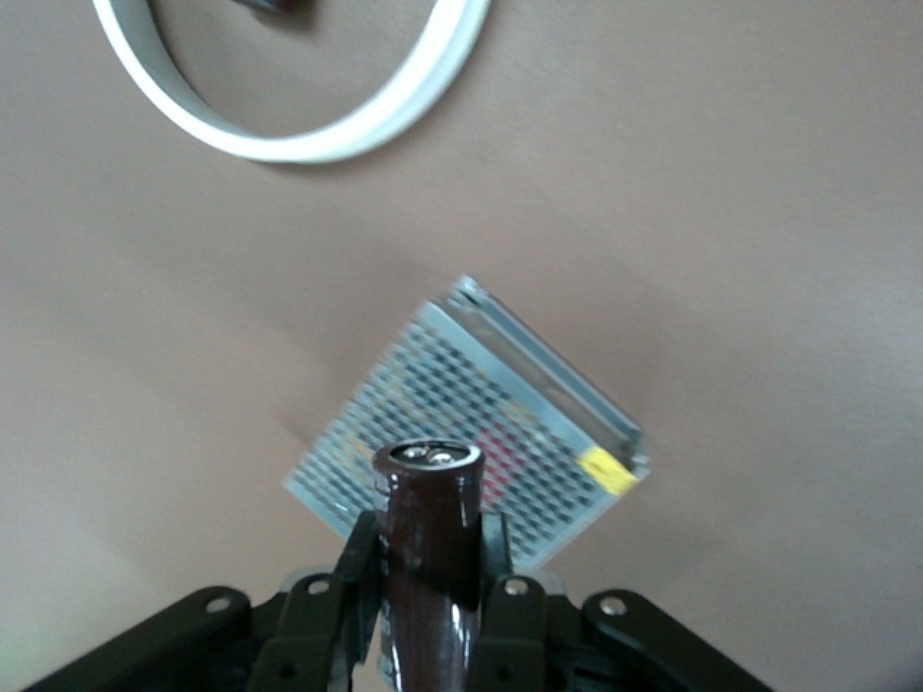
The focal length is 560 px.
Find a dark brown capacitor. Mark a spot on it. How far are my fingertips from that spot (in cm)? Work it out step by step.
Where the fingertips would meet: pixel (431, 563), depth: about 16.4 cm
Dark brown capacitor: pixel (427, 479), depth: about 13.0 cm
Forward = object depth - fingertip depth = 13.0 - 16.4 = -3.4 cm
Right of the fingertips: about 0.1 cm
Down from the fingertips: about -3.3 cm
Total distance = sqrt(forward^2 + right^2 + down^2) = sqrt((-3.4)^2 + 0.1^2 + (-3.3)^2) = 4.7 cm
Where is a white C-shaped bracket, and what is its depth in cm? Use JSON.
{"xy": [427, 71], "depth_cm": 19.9}
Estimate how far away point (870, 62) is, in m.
0.18
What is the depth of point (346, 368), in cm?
26.4
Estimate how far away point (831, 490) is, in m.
0.22
